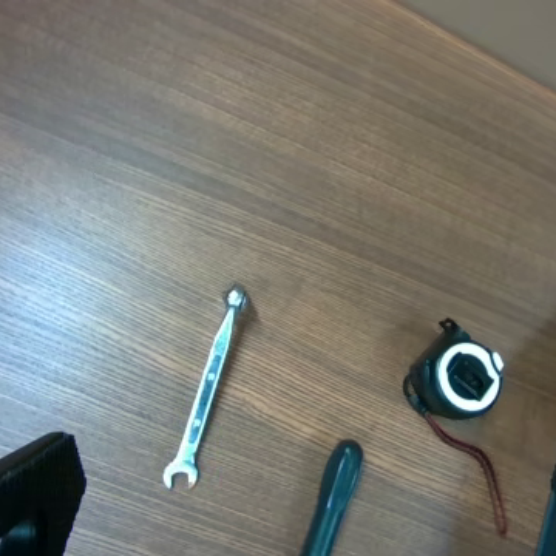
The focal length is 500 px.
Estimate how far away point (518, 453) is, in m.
0.36
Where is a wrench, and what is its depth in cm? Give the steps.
Pixel: (183, 465)
Edge pixels: (181, 473), (233, 287)
Size in the image = sqrt((233 - 181)**2 + (473 - 287)**2) = 193 px
Actual size ~ 12.1 cm
Depth = focal length * actual size / size in the image = 500 * 12.1 / 193 = 31.3 cm
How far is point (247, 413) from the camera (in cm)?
32.5
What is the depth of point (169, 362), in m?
0.32
